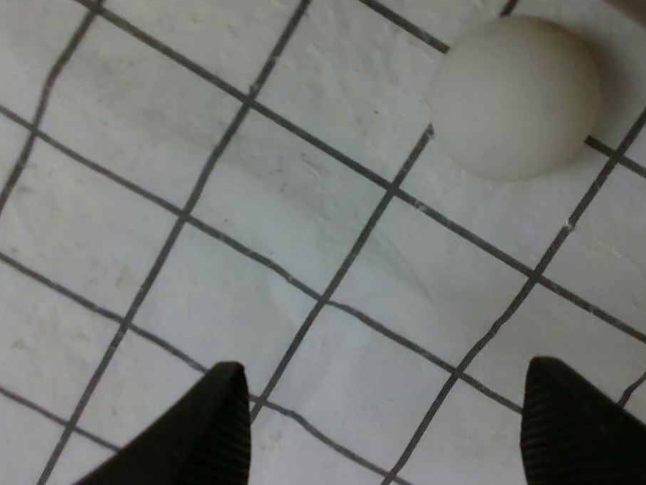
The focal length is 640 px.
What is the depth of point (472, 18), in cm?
17.4
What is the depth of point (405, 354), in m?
0.195
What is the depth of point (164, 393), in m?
0.200
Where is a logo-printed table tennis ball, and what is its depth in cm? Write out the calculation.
Location: (516, 85)
Endpoints: (431, 104), (599, 92)
Apparent span = √((599 − 431)² + (104 − 92)²) = 168 px
Real span ≈ 3.9 cm
Depth = focal length × real span / apparent span = 640 × 3.9 / 168 = 14.9 cm
